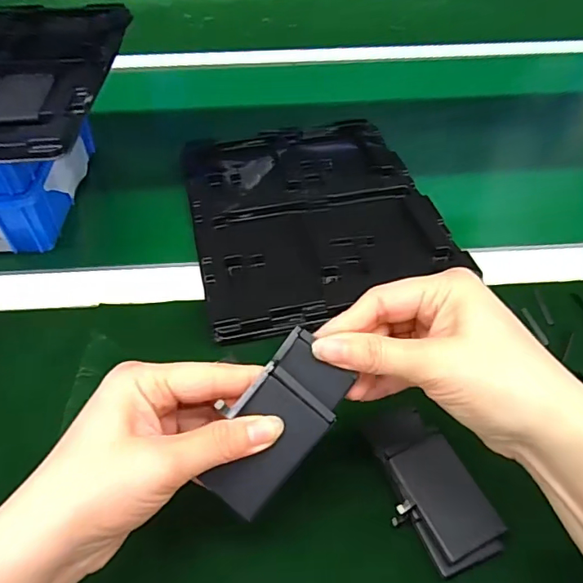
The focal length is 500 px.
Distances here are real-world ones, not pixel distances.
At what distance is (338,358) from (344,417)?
0.090 metres

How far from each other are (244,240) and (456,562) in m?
0.286

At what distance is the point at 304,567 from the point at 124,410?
0.133 m

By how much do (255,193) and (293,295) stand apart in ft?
0.471

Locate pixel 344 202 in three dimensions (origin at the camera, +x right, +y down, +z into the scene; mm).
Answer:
(51, -86, 481)

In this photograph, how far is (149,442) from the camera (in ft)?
0.684

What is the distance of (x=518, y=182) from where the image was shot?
2.755 feet

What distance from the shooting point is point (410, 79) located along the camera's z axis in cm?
79.1

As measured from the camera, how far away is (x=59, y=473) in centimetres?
20.3

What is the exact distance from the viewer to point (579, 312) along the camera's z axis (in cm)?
39.2

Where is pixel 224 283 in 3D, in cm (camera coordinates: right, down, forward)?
(-5.4, -0.6, 40.2)

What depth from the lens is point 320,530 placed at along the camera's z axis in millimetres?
279

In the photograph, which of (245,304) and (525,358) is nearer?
(525,358)

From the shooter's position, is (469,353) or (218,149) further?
(218,149)

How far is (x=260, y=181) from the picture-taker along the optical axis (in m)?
0.506

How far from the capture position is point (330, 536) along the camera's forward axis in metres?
0.277

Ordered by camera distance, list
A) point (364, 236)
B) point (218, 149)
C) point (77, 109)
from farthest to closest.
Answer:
point (218, 149), point (364, 236), point (77, 109)

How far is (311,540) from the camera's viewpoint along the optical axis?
0.276 metres

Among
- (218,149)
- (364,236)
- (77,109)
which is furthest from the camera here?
(218,149)

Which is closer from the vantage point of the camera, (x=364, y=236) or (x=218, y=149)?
(x=364, y=236)

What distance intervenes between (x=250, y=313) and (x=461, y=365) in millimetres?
190

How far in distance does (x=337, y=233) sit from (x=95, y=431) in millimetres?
287

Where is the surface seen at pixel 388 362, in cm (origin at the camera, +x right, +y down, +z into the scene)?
(4.5, 3.3, 23.1)
